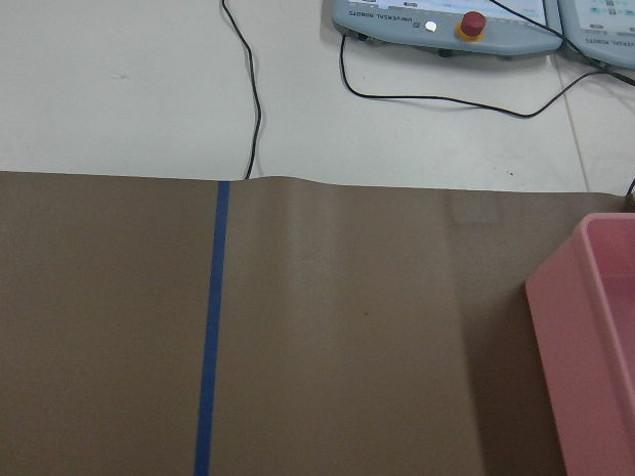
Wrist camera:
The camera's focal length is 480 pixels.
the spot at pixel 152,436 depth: 13.1 in
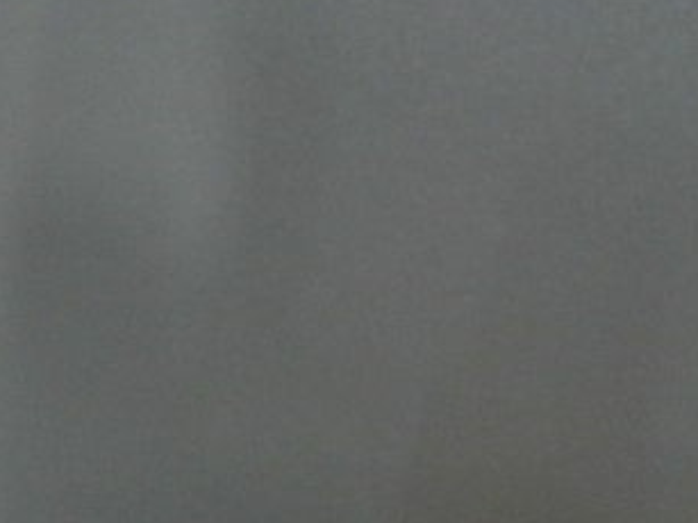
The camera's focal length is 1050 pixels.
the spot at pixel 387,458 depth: 6.6 in
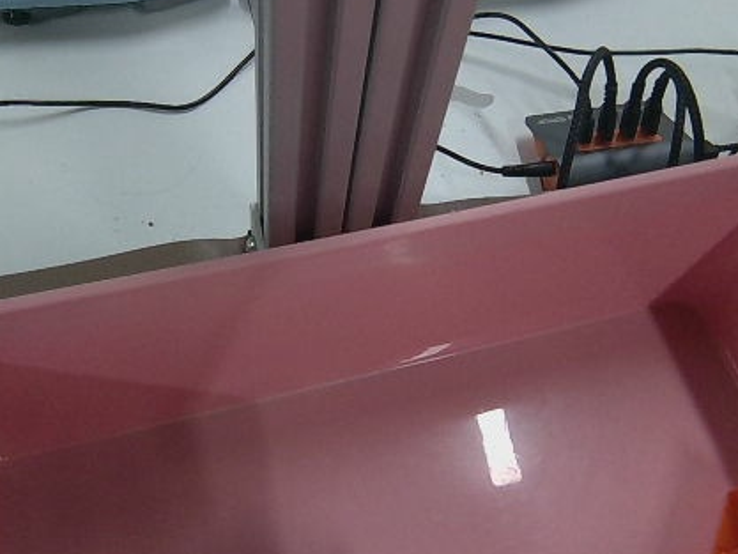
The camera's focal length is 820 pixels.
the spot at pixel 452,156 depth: 19.9 in
